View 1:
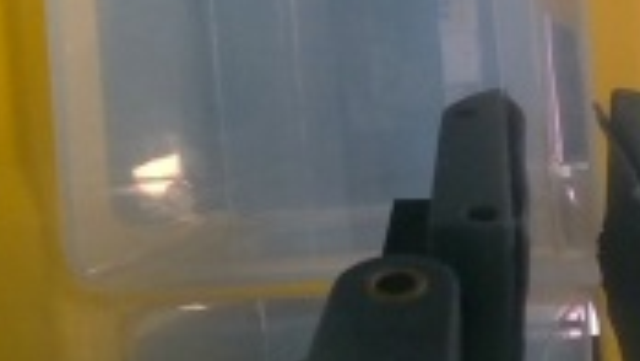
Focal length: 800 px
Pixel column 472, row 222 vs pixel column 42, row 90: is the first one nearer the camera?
Yes.
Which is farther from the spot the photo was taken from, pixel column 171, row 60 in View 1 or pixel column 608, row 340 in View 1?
Pixel column 171, row 60 in View 1.
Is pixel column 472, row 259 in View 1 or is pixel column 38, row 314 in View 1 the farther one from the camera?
Pixel column 38, row 314 in View 1.
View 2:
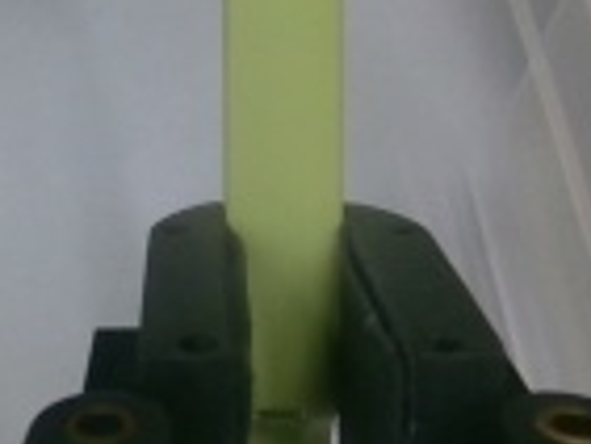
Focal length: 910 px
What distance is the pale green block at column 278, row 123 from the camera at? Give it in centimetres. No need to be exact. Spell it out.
Nine centimetres.
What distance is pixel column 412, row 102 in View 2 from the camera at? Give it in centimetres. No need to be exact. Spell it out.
Twenty-six centimetres.
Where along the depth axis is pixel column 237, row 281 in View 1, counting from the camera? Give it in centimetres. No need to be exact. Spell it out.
Twelve centimetres.
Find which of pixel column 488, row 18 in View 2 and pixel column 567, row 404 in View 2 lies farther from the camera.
Pixel column 488, row 18 in View 2.
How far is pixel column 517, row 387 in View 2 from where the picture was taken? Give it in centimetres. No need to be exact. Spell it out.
Eight centimetres.
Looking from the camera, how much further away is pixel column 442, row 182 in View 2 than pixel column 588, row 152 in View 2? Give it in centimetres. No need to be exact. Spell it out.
Ten centimetres.
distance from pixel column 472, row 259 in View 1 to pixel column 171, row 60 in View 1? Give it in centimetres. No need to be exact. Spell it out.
Seven centimetres.
